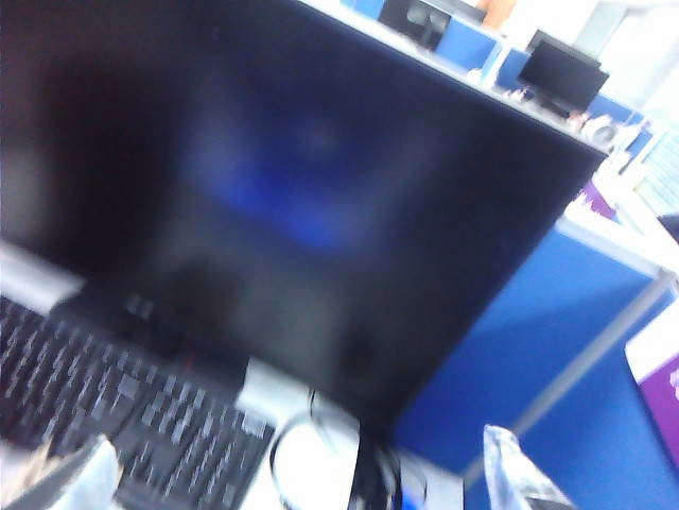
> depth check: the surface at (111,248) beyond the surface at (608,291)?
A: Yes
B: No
B
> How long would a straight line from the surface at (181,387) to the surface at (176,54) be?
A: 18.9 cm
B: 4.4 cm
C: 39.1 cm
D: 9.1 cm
C
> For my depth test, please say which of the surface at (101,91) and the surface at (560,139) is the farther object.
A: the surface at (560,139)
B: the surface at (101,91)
B
